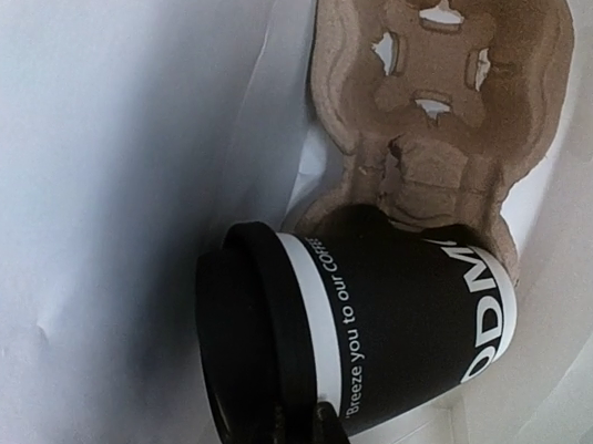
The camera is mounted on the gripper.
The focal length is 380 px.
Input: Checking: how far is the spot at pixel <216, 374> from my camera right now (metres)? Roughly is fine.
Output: 0.09 metres.
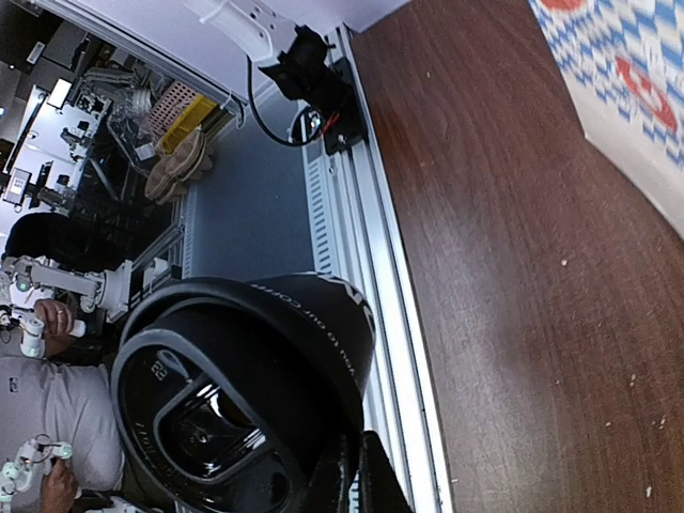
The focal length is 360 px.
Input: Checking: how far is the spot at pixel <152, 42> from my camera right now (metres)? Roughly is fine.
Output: 0.56 metres.
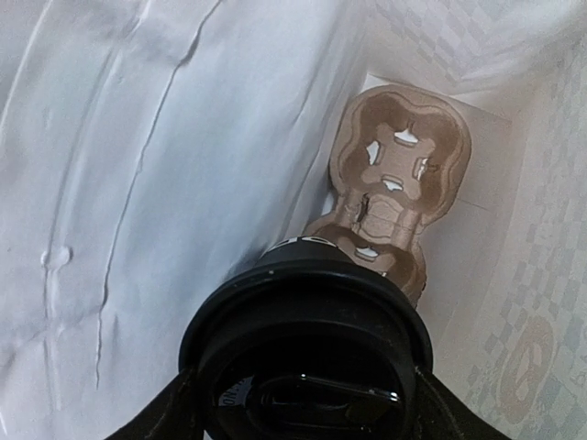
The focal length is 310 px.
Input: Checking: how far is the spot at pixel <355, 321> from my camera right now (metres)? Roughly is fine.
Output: 0.08 metres.
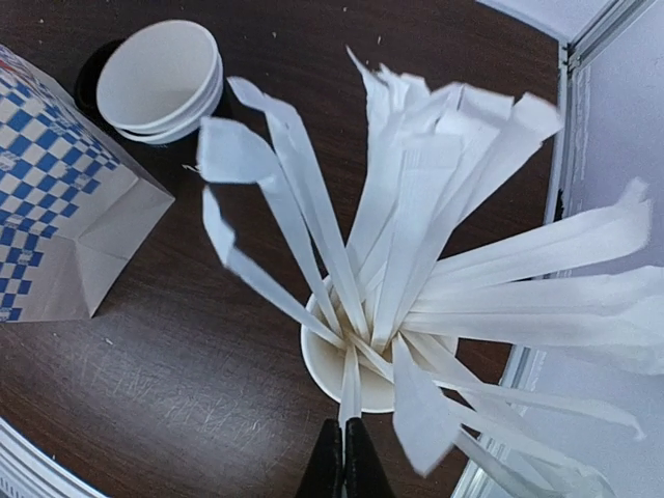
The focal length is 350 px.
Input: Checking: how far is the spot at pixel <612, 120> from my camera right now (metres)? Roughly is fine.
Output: 0.30 metres.
